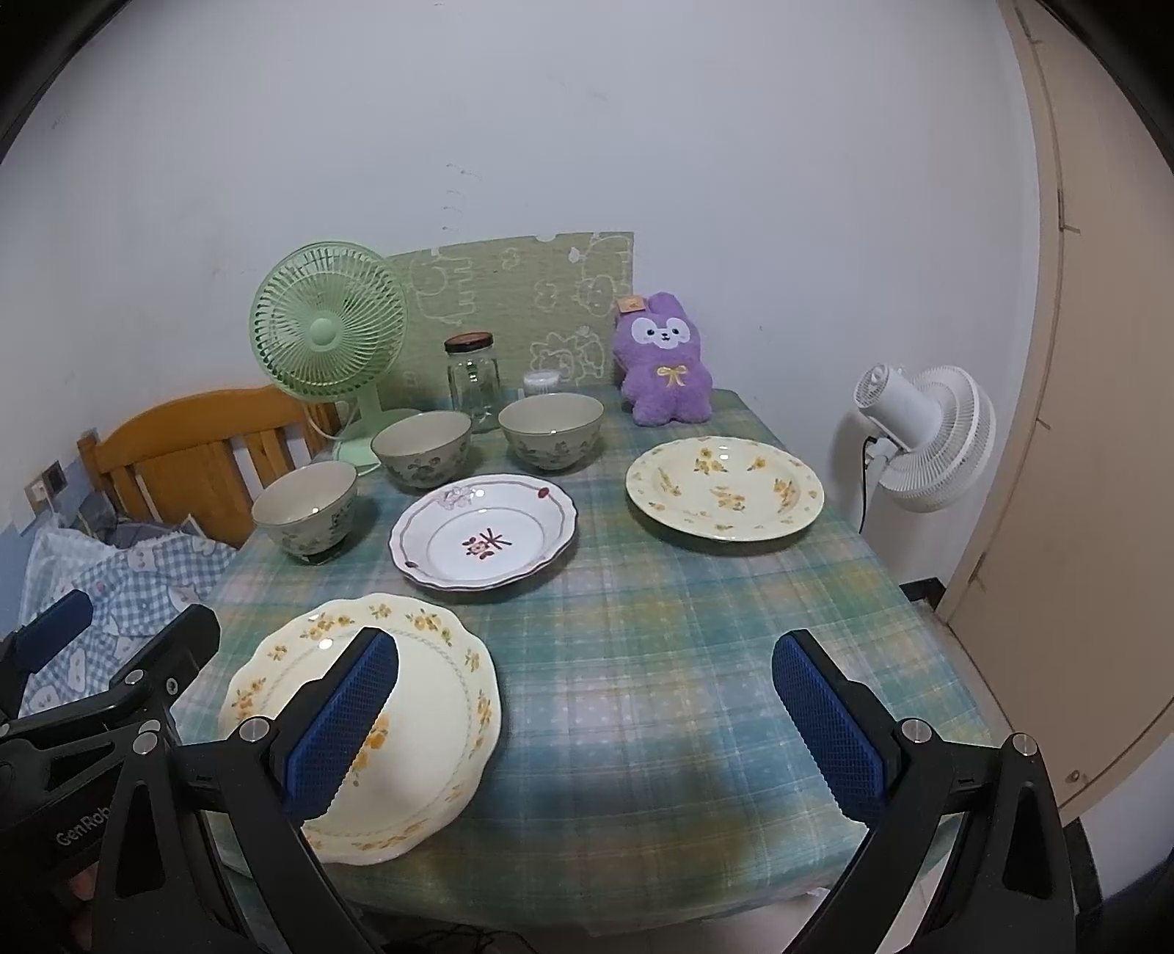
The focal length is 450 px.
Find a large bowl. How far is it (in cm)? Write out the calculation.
Position in the image: (548, 445)
Opposite edges: (506, 436), (599, 427)
Size in the image = √((599 − 506)² + (436 − 427)²) = 93 px
True size ≈ 10.2 cm
Depth = focal length × true size ÷ size in the image = 450 × 10.2 ÷ 93 = 49.4 cm
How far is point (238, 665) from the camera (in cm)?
29.3
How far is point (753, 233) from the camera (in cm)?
62.0
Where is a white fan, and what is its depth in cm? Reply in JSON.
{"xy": [935, 419], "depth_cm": 59.2}
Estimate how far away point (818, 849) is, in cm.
17.2
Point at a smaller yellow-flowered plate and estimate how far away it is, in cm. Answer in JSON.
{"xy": [719, 488], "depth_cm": 48.1}
